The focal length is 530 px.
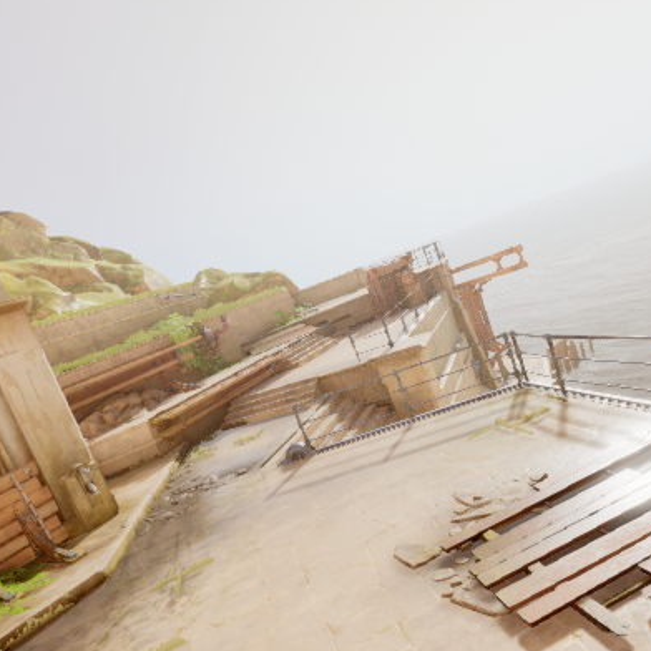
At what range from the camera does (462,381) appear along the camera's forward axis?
2025 centimetres

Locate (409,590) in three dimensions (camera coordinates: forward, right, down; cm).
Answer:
(492, 80, 256)

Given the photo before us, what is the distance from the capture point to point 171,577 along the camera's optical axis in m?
6.89

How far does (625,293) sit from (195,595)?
166 feet

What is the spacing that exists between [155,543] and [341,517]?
350cm

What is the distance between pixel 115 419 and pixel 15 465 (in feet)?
19.0

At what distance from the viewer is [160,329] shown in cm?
2017

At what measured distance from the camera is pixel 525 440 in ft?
23.7

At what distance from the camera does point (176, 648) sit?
17.6ft

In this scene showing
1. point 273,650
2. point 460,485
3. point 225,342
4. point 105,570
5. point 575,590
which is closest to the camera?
point 575,590

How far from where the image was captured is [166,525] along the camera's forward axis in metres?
9.12

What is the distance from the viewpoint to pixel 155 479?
11839mm

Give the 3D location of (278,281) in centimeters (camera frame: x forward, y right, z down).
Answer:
(2823, -249, -220)

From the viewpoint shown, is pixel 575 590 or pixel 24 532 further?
pixel 24 532

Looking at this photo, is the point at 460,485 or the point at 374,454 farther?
the point at 374,454

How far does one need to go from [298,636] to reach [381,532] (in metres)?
1.71

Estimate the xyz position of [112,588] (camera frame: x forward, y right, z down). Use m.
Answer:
(7.39, -3.06, 3.80)

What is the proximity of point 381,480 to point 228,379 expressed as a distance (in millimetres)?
9474

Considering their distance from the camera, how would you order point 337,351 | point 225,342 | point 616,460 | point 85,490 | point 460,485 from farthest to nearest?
point 225,342 → point 337,351 → point 85,490 → point 460,485 → point 616,460

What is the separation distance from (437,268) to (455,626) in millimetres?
20785

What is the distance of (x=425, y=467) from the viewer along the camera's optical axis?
7559 mm

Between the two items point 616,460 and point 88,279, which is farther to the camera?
point 88,279

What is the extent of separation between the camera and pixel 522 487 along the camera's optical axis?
600 cm
